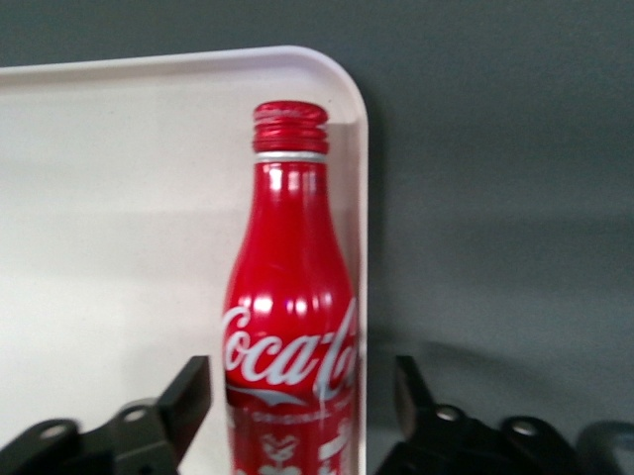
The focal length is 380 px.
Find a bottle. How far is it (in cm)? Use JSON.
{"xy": [289, 321], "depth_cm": 12.7}
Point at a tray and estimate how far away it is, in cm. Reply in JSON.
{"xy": [126, 157], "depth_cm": 18.8}
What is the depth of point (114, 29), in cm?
18.3
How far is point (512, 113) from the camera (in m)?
0.159
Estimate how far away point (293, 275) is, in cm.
13.1
